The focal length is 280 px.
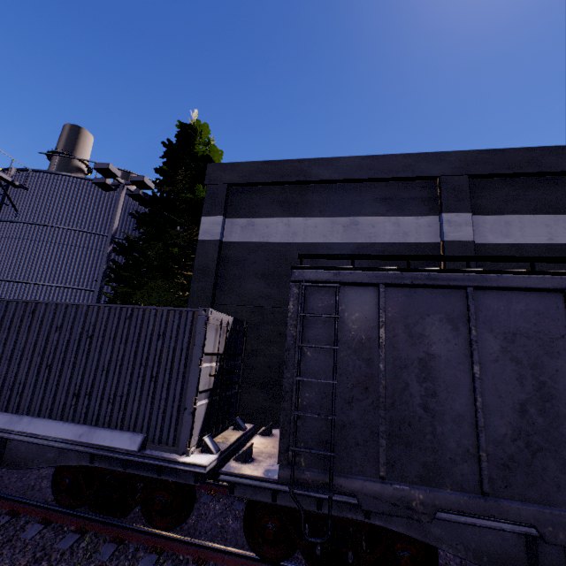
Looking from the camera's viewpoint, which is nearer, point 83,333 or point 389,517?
point 389,517

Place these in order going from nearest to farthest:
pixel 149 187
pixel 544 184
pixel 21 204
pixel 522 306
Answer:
pixel 522 306, pixel 544 184, pixel 149 187, pixel 21 204

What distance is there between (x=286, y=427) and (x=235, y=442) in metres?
2.19

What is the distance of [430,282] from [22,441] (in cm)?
826

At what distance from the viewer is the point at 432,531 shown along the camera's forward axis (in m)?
3.99

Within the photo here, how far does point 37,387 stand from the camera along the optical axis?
5.98 m

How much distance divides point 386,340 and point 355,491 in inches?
87.5

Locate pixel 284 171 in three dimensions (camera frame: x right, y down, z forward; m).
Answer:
(0.05, -4.48, 11.32)

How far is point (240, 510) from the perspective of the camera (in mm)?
6145

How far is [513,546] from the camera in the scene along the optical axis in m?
3.80

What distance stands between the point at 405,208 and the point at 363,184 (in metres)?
1.80

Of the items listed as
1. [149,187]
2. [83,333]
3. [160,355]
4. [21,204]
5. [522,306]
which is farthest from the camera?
[21,204]

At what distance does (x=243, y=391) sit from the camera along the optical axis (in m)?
9.77

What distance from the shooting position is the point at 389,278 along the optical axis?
473 cm

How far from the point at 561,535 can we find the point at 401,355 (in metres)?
2.79

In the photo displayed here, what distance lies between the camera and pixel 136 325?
5.86 meters

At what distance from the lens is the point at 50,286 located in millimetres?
14281

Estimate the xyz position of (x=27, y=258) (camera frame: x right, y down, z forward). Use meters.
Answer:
(-12.92, -1.23, 14.33)

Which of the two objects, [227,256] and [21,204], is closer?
[227,256]

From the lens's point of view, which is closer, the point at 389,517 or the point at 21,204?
the point at 389,517

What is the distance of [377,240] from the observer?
10.2 m

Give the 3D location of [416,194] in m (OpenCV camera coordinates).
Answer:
(4.89, -3.26, 10.39)

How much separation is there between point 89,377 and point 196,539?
3606mm
